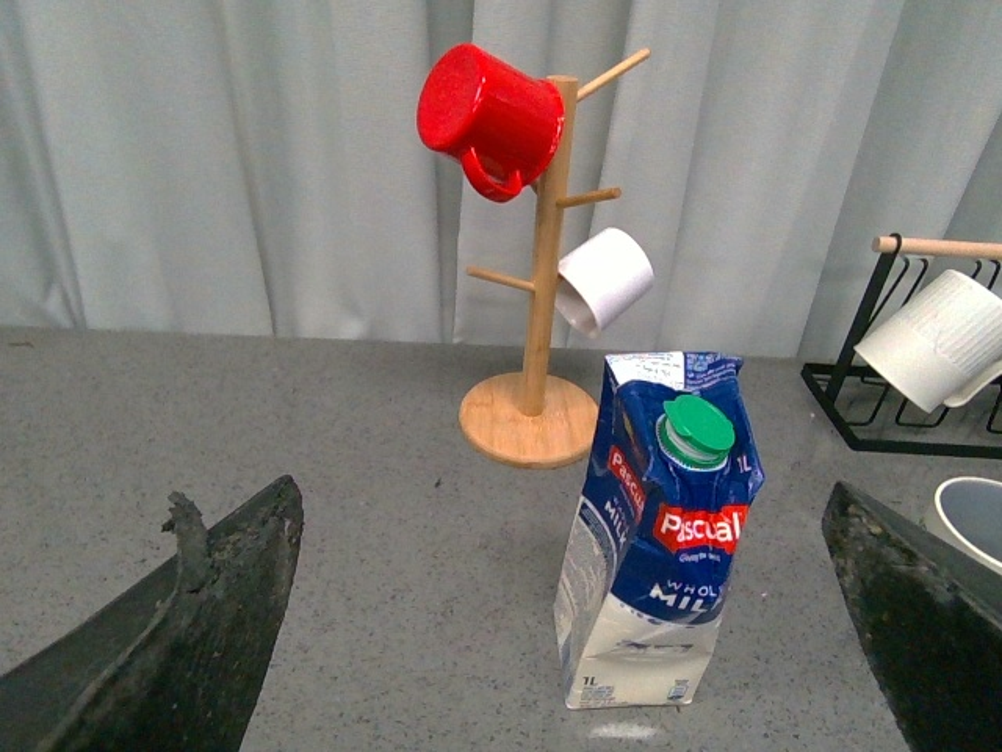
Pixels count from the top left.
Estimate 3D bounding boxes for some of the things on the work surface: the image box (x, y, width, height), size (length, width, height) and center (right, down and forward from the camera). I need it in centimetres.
1. blue and white milk carton: [554, 352, 210, 356]; [7.9, 7.3, 20.3]; [7.6, 9.8, 31.8] cm

